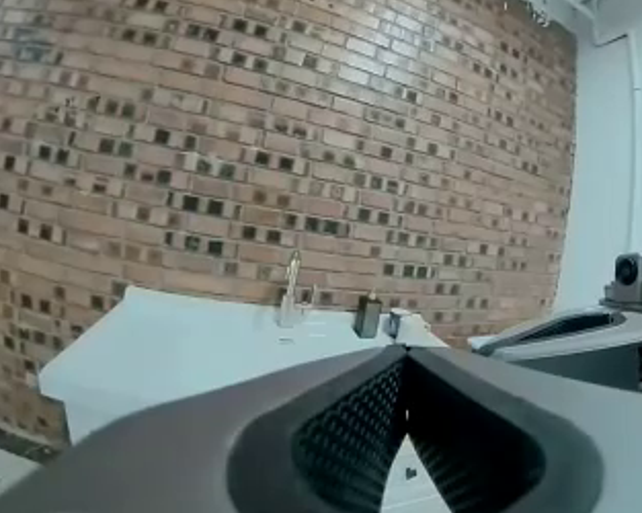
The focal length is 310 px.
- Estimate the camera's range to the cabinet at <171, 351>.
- Close to 30 inches.
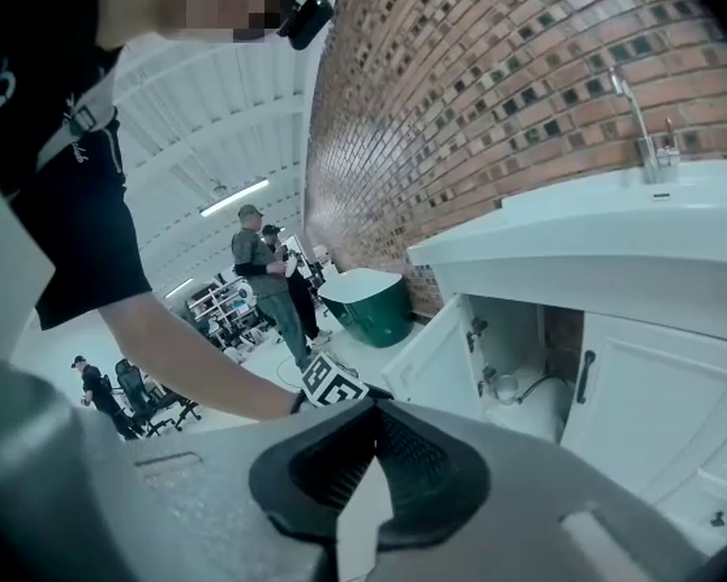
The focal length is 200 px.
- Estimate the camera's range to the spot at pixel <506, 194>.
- Close to 24 inches.
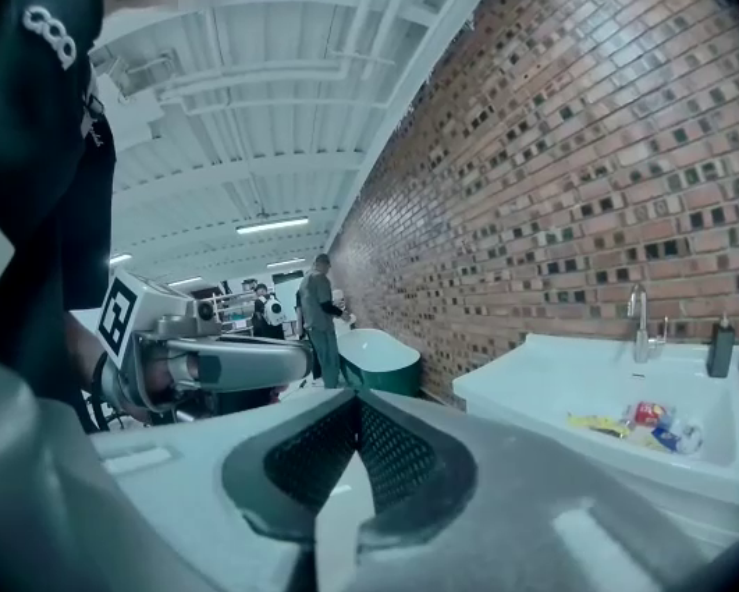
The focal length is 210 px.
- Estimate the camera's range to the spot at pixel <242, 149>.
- Close to 69 inches.
